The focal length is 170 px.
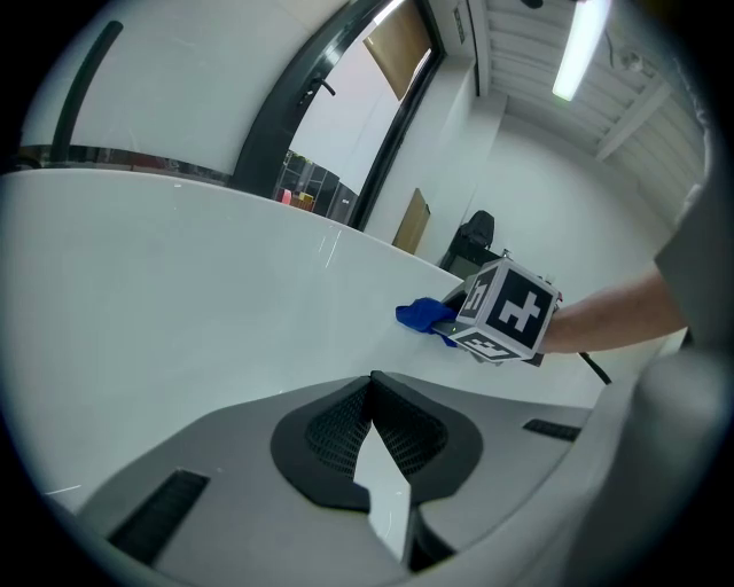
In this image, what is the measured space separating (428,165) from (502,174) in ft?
3.45

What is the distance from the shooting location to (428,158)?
1.05m

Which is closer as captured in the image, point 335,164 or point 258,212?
point 258,212

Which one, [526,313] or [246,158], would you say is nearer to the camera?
[526,313]

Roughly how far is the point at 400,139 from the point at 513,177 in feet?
4.26

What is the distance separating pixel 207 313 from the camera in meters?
0.22

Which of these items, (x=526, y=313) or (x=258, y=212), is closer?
(x=526, y=313)

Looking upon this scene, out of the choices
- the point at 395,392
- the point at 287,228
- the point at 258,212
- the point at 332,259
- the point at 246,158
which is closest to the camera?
the point at 395,392

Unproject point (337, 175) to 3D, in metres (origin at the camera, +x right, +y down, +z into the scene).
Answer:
(-0.183, -0.697, 0.926)

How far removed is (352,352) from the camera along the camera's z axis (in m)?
0.37

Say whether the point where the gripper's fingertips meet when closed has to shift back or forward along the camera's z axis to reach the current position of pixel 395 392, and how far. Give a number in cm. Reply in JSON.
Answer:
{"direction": "back", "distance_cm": 2.8}

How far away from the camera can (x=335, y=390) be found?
0.08m

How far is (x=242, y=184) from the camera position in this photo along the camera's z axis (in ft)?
1.79

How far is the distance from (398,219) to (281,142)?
34.93 inches

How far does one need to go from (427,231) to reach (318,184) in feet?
3.83

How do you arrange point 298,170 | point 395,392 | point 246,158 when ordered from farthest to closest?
point 298,170, point 246,158, point 395,392

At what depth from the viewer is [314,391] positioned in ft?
0.27

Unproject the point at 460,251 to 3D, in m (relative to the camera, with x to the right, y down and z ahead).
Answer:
(0.760, -0.327, 1.310)

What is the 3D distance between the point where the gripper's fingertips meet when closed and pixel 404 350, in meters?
0.25

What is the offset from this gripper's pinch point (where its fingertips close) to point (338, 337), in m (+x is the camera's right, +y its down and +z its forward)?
(-0.073, 0.051, 0.269)

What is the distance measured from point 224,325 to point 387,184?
53.37 inches

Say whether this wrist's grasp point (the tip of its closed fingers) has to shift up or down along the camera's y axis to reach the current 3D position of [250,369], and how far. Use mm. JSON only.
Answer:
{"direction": "down", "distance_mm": 115}

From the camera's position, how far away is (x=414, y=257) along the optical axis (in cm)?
35.7

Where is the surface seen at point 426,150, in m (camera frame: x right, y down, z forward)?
(0.431, -1.047, 1.044)

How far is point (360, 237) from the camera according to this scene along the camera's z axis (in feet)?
1.33

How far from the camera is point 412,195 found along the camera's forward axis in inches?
44.90

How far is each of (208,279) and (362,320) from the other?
0.30 meters
